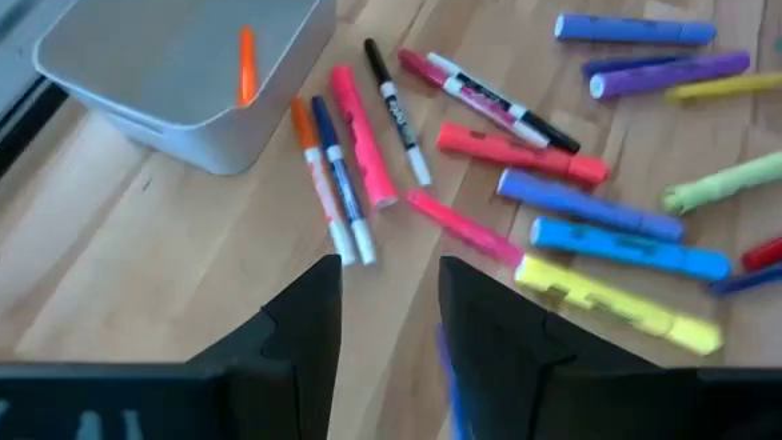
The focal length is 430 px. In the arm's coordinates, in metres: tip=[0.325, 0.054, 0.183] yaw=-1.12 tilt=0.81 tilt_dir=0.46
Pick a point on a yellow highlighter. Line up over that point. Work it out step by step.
Yellow highlighter: pixel (694, 334)
Going straight down, the gripper lands at: (378, 363)
Error right in the image ~ 0.189 m
Error up in the image ~ 0.014 m
Image right, in the arm's axes = (cos(yaw), sin(yaw)) = (cos(-1.12), sin(-1.12)) = (0.436, -0.900)
Image up, in the arm's axes = (-sin(yaw), cos(yaw)) = (0.900, 0.436)
Move = error right * image right + error up * image up = 0.189 * (0.436, -0.900) + 0.014 * (0.900, 0.436) = (0.095, -0.164) m
Target = tip + move = (0.325, 0.054) + (0.095, -0.164) = (0.420, -0.110) m
Length of the move = sqrt(0.095**2 + (-0.164)**2) = 0.190 m
Lined up to begin with (within 0.02 m)? 0.190 >= 0.02, so no
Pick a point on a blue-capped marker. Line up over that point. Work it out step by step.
Blue-capped marker: pixel (555, 234)
Going straight down, the gripper lands at: (378, 363)
Error right in the image ~ 0.116 m
Error up in the image ~ 0.077 m
Image right, in the arm's axes = (cos(yaw), sin(yaw)) = (cos(-1.12), sin(-1.12)) = (0.436, -0.900)
Image up, in the arm's axes = (-sin(yaw), cos(yaw)) = (0.900, 0.436)
Move = error right * image right + error up * image up = 0.116 * (0.436, -0.900) + 0.077 * (0.900, 0.436) = (0.120, -0.071) m
Target = tip + move = (0.325, 0.054) + (0.120, -0.071) = (0.445, -0.017) m
Length of the move = sqrt(0.120**2 + (-0.071)**2) = 0.139 m
Lined up to begin with (within 0.02 m)? 0.139 >= 0.02, so no
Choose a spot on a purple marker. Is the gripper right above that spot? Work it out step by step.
Purple marker: pixel (646, 79)
Going straight down, the gripper lands at: (378, 363)
Error right in the image ~ 0.205 m
Error up in the image ~ 0.199 m
Image right, in the arm's axes = (cos(yaw), sin(yaw)) = (cos(-1.12), sin(-1.12)) = (0.436, -0.900)
Image up, in the arm's axes = (-sin(yaw), cos(yaw)) = (0.900, 0.436)
Move = error right * image right + error up * image up = 0.205 * (0.436, -0.900) + 0.199 * (0.900, 0.436) = (0.268, -0.098) m
Target = tip + move = (0.325, 0.054) + (0.268, -0.098) = (0.593, -0.044) m
Length of the move = sqrt(0.268**2 + (-0.098)**2) = 0.285 m
Lined up (within 0.02 m)? 0.285 >= 0.02, so no
